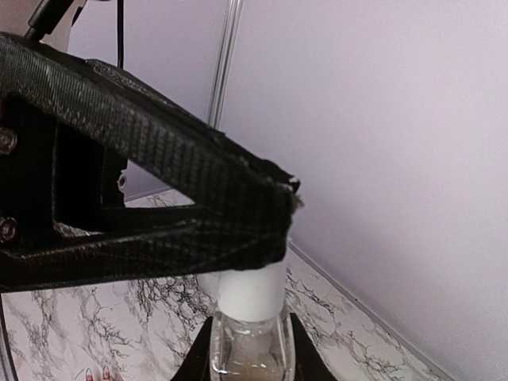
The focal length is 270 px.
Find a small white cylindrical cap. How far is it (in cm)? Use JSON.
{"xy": [251, 294], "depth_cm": 6.3}
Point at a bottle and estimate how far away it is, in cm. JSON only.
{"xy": [252, 341], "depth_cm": 6.6}
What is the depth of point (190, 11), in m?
0.629
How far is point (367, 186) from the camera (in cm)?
55.5
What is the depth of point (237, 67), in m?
0.766
